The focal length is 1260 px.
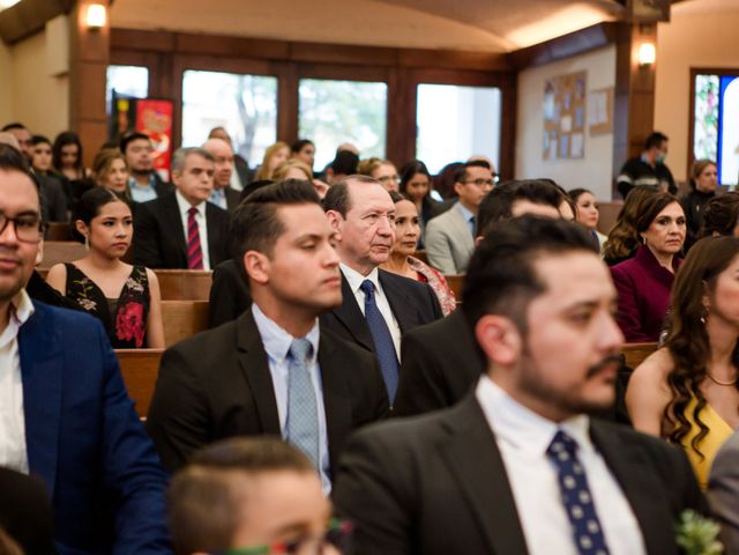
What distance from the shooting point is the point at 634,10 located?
12.4m

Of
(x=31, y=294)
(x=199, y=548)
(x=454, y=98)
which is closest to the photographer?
(x=199, y=548)

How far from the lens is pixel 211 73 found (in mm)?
14328

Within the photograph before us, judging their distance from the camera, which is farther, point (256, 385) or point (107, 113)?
point (107, 113)

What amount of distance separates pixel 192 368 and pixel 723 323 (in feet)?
4.82

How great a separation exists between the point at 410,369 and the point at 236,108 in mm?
11792

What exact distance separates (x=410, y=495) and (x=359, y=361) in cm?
114

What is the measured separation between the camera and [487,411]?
196 centimetres

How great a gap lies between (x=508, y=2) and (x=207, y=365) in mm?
11437

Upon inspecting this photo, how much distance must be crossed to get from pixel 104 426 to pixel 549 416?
1054mm

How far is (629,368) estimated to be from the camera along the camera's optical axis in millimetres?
3914

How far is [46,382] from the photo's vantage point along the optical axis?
2516 millimetres

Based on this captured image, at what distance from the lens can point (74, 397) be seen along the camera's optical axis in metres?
2.54

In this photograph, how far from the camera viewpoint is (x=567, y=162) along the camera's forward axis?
1415 centimetres

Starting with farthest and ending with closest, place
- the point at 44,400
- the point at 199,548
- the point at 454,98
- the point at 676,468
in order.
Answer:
the point at 454,98 → the point at 44,400 → the point at 676,468 → the point at 199,548

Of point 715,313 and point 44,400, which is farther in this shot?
point 715,313

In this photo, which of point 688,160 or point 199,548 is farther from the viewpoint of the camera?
point 688,160

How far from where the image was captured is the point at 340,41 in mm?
14734

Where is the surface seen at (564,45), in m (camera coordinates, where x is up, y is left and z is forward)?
(2.52, -2.12, 13.67)

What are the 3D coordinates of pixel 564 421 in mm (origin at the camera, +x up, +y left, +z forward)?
(-222, -300, 1938)

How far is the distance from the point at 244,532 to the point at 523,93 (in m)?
14.1

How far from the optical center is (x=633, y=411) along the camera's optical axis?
3.33m

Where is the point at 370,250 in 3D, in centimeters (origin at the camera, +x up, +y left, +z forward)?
(9, 0, 435)
